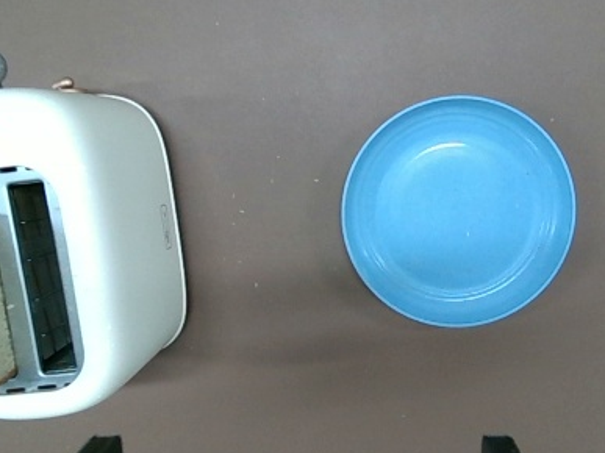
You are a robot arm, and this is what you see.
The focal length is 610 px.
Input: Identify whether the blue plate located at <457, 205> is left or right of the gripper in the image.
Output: right
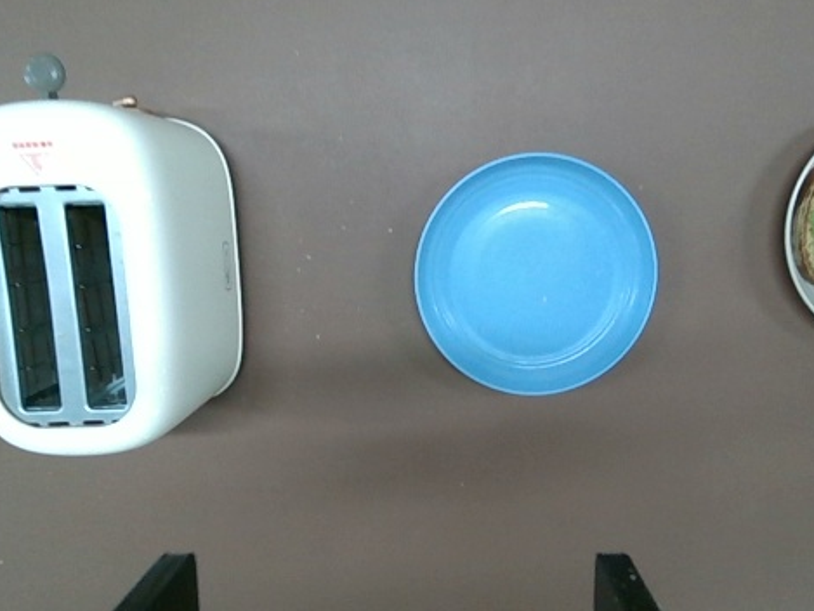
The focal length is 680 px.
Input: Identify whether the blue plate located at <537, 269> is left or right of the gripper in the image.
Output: right
